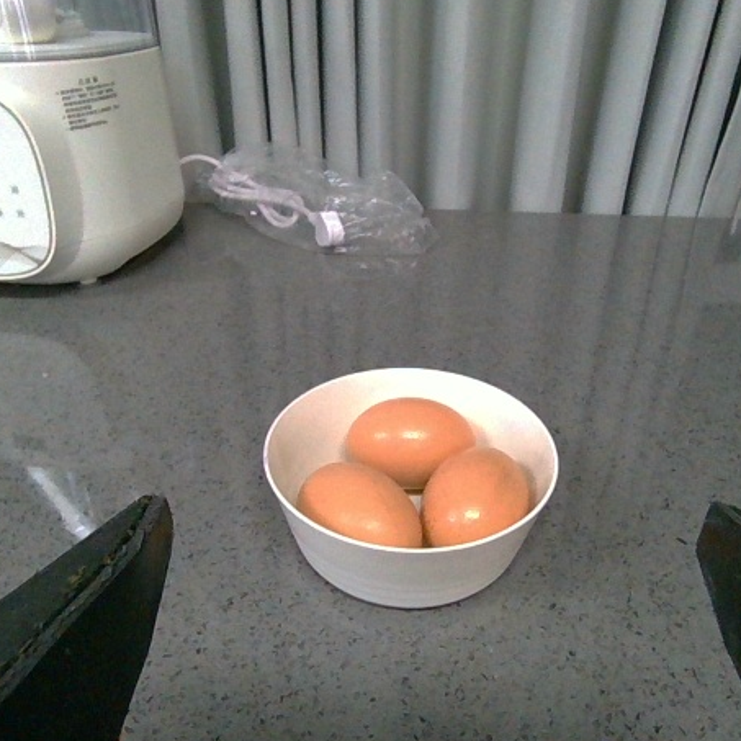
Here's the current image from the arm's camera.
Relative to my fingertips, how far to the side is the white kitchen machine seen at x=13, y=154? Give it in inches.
9.7 in to the left
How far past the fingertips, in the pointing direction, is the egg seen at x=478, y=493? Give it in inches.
4.5 in
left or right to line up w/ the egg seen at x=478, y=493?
right
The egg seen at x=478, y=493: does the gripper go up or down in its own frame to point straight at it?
down
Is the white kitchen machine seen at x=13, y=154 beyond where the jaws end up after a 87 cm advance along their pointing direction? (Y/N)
N
